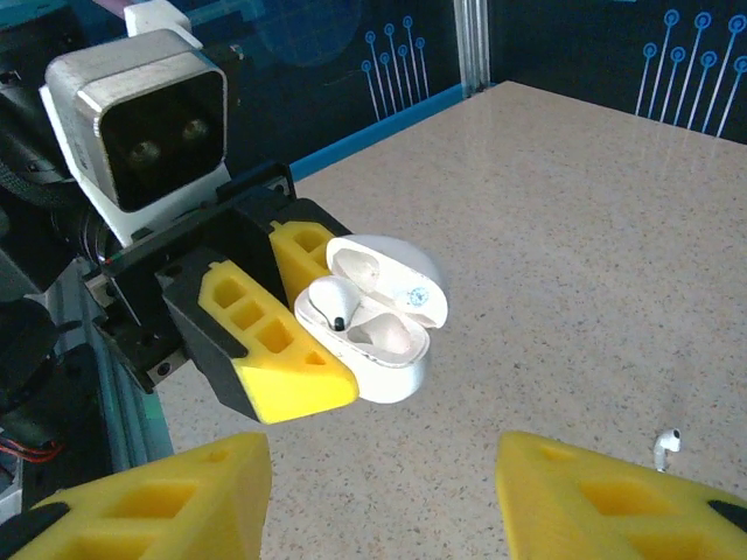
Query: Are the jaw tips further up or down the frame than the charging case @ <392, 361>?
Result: Down.
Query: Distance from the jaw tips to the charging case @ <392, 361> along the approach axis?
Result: Approx. 1.6 inches.
